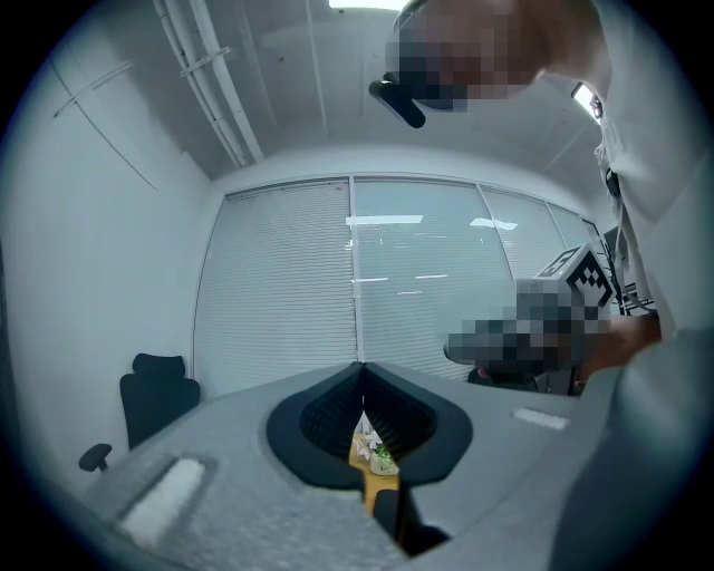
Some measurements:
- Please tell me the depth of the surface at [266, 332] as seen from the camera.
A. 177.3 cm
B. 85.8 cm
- B. 85.8 cm
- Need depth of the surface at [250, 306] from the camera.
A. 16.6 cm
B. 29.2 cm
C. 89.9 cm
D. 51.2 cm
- C. 89.9 cm
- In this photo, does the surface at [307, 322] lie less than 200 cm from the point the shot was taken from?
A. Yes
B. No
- A. Yes
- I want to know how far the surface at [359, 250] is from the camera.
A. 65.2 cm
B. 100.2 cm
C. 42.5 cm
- B. 100.2 cm
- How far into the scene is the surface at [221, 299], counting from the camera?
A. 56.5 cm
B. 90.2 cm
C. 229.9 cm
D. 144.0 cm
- B. 90.2 cm
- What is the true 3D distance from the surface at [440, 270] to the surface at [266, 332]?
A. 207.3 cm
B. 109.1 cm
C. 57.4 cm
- B. 109.1 cm
